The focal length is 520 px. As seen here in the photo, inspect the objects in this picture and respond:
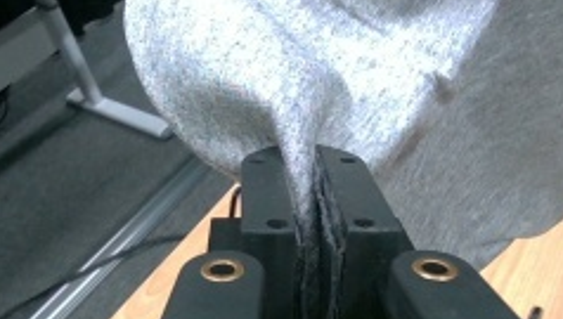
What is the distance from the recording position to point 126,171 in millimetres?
1539

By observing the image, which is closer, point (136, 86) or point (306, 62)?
point (306, 62)

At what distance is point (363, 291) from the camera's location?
0.085m

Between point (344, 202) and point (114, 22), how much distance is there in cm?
237.1

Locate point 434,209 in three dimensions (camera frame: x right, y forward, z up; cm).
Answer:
(5.3, 18.0, -1.8)

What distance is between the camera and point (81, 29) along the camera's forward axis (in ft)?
7.183

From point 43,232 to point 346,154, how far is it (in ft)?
4.805

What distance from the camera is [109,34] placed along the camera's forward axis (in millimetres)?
2183

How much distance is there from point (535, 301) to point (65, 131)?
164.9 centimetres

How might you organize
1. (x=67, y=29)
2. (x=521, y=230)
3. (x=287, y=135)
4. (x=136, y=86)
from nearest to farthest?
(x=287, y=135) < (x=521, y=230) < (x=67, y=29) < (x=136, y=86)

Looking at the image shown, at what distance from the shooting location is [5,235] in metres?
1.408

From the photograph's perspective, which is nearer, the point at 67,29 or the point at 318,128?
the point at 318,128

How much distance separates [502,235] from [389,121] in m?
0.093

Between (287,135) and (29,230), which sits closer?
(287,135)

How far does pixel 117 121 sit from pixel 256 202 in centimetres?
170.6

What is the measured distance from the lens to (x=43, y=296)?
4.052ft

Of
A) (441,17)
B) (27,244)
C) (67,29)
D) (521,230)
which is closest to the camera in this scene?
(441,17)

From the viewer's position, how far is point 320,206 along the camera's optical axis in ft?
0.337

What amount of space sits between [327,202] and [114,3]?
7.956 ft

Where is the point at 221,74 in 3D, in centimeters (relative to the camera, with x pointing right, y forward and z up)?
(-1.4, 12.3, 2.0)

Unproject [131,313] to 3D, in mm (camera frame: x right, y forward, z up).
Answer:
(-129, 426, -132)

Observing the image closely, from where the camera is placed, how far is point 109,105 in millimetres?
1740

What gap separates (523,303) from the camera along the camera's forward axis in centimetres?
38.8
